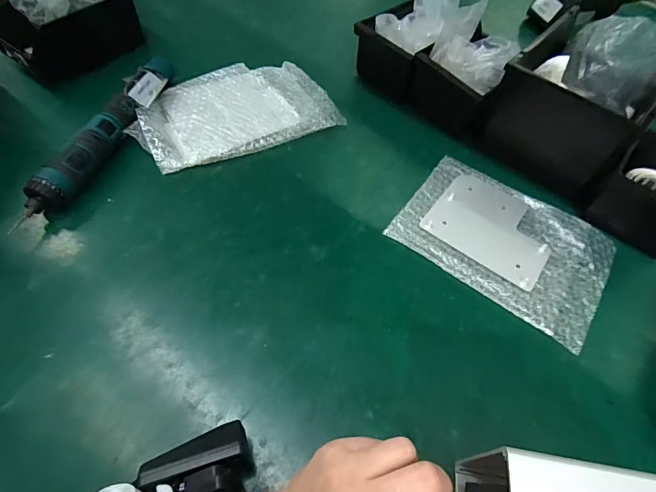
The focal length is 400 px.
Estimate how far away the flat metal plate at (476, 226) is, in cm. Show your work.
Edge pixels: (440, 196), (547, 262)
Physical span parallel to the image plane ~ 14.3 cm
Apparent span = sqrt((547 - 440)**2 + (262 - 196)**2) = 126 px
Depth = focal length * physical span / apparent span = 400 * 14.3 / 126 = 45.4 cm
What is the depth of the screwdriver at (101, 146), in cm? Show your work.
Edge pixels: (172, 65), (8, 234)
Physical span parallel to the image plane ~ 27.8 cm
Apparent span = sqrt((172 - 8)**2 + (234 - 65)**2) = 235 px
Depth = focal length * physical span / apparent span = 400 * 27.8 / 235 = 47.3 cm
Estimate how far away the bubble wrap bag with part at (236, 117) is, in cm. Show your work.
Edge pixels: (135, 139), (318, 85)
Physical span parallel to the image plane ~ 25.8 cm
Apparent span = sqrt((318 - 135)**2 + (139 - 85)**2) = 191 px
Depth = focal length * physical span / apparent span = 400 * 25.8 / 191 = 54.0 cm
